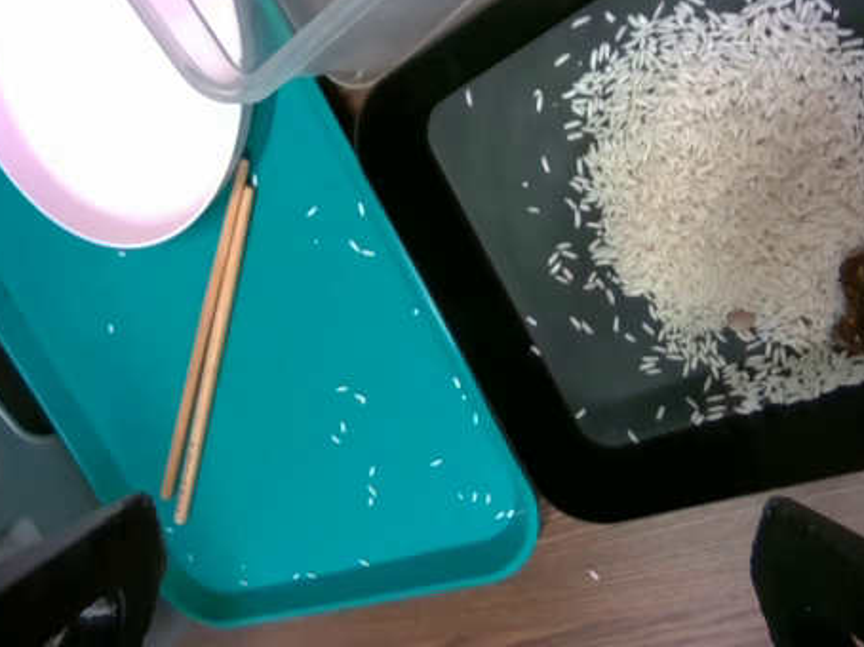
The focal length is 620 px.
how far left or right do the fingers have to go to be in line with the chopstick at [242, 168]
left by 101 mm
how far left or right do the fingers have to go to be in line with the teal tray at [90, 307]
left by 222 mm
What depth would a depth sensor at the camera report for the chopstick at [242, 168]?
about 289 mm
how far forward along the gripper's pointing direction is the teal tray at [90, 307] relative to the finger tips
about 262 mm
What's the end-effector-frame vertical offset between the gripper's line and the chopstick at [242, 168]?
up by 8 mm
